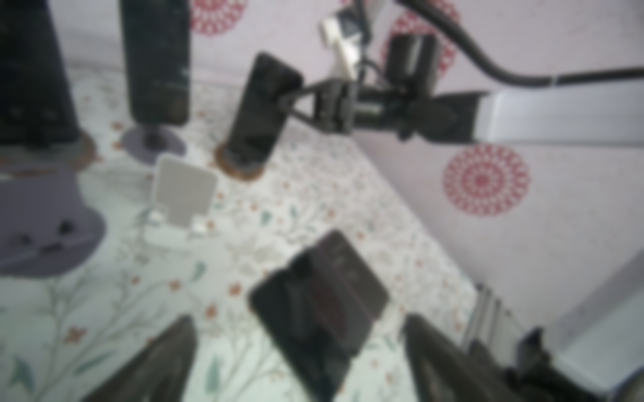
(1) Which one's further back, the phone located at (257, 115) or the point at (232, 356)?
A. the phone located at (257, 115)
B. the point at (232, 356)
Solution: A
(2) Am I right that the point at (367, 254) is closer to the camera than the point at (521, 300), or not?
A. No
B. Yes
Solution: B
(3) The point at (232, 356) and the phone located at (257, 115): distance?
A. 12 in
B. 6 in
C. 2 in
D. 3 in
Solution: A
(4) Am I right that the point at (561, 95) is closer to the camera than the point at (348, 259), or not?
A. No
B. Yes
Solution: B
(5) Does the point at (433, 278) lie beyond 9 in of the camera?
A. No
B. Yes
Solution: B
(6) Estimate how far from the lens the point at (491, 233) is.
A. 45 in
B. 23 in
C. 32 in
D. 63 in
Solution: B
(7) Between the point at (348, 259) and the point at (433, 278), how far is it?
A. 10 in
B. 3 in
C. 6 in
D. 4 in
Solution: A
